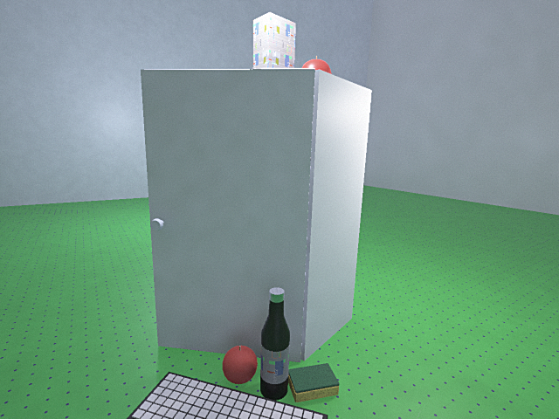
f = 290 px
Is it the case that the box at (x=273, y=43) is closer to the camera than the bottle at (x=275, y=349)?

No.

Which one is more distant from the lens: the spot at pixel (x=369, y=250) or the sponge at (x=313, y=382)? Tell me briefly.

The spot at pixel (x=369, y=250).

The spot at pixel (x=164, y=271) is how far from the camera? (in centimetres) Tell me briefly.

Its depth is about 71.5 cm.

